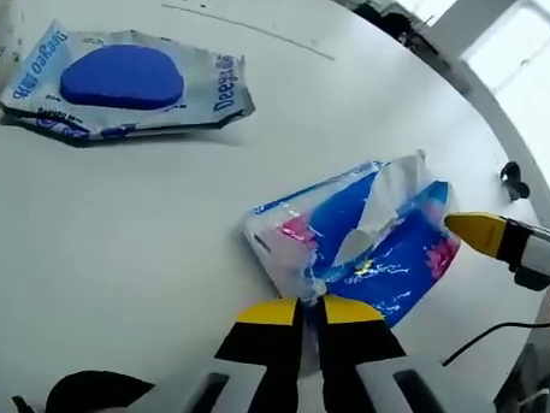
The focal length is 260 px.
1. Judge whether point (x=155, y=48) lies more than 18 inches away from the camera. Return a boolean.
False
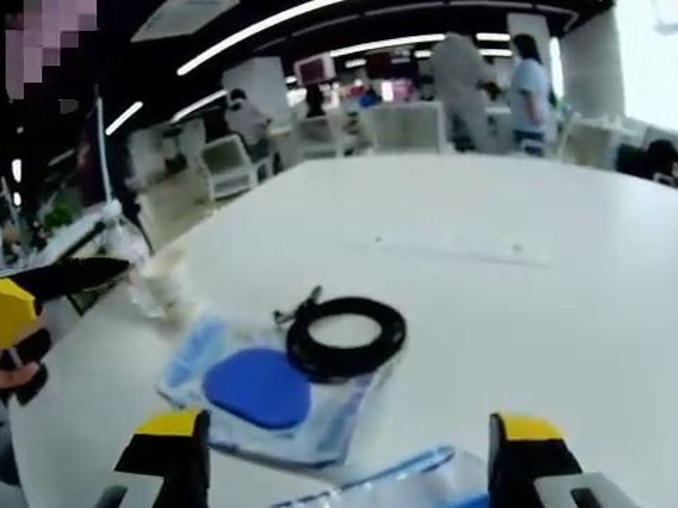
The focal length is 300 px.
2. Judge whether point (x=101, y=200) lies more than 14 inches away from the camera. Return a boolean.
True
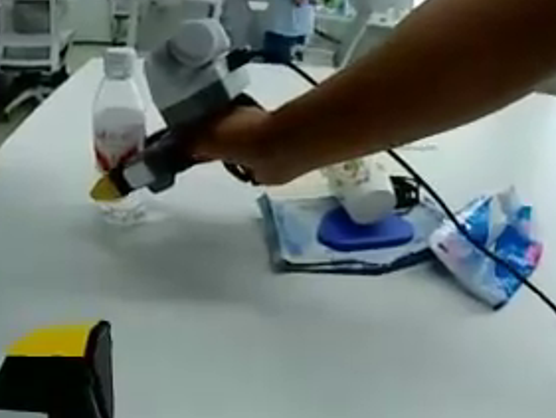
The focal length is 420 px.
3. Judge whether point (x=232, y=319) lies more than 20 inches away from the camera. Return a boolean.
False
